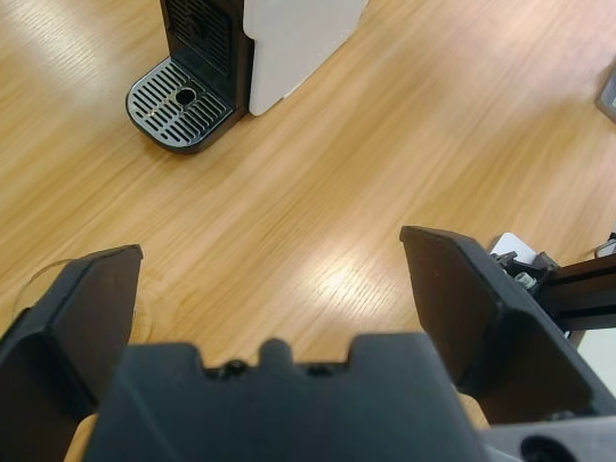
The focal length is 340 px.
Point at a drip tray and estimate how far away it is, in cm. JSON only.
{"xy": [170, 105], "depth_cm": 31.4}
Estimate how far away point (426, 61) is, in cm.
39.8
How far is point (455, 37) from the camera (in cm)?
41.4
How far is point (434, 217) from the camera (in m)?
0.35
